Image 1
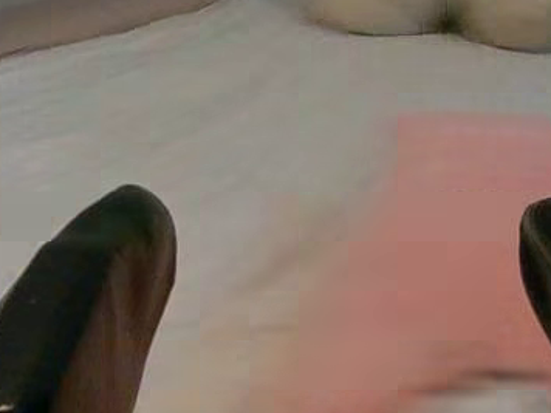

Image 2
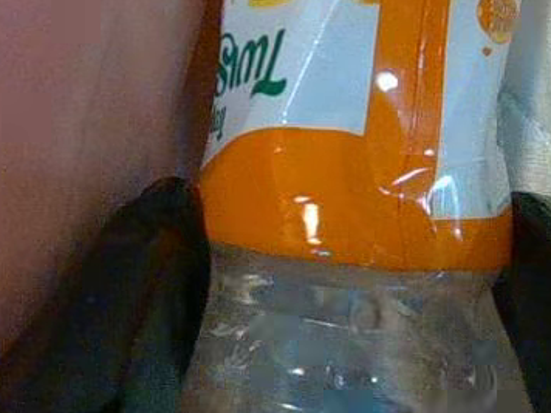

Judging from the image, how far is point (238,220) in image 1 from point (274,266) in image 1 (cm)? 6.4 centimeters
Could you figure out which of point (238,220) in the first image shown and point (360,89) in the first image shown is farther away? point (360,89) in the first image shown
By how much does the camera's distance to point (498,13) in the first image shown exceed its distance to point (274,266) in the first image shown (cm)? 49.3 centimeters
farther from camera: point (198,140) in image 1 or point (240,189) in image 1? point (198,140) in image 1
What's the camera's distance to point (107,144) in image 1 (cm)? 60.6 centimeters
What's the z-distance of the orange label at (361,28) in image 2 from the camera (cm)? 7.8 centimeters
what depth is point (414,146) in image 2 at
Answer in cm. 8.0 centimeters
